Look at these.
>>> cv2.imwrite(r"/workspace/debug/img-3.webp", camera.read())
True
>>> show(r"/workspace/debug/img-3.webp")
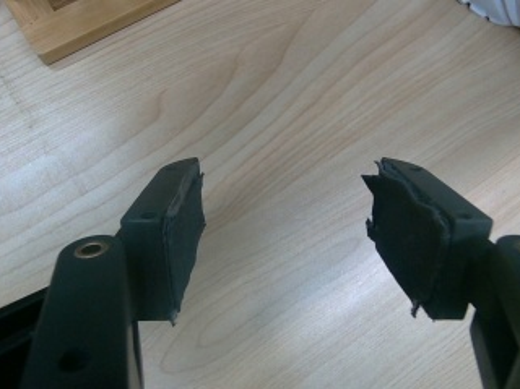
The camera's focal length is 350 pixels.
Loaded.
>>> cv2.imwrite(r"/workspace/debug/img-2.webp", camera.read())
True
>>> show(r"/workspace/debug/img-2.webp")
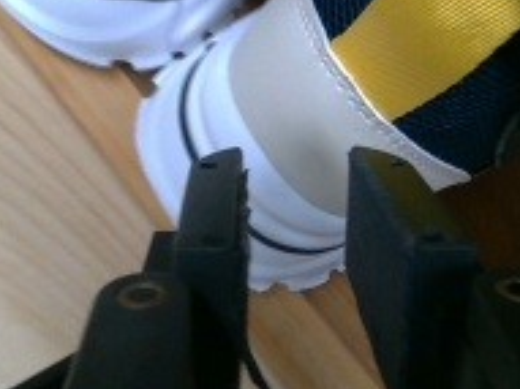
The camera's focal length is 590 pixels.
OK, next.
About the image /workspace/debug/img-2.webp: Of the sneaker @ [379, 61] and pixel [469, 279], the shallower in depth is pixel [469, 279].
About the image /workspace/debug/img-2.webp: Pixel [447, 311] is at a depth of seven centimetres.
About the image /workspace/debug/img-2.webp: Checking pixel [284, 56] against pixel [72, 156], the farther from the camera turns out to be pixel [72, 156].
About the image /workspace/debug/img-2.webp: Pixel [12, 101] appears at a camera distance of seventeen centimetres.
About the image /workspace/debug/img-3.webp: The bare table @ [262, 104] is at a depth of twenty-one centimetres.
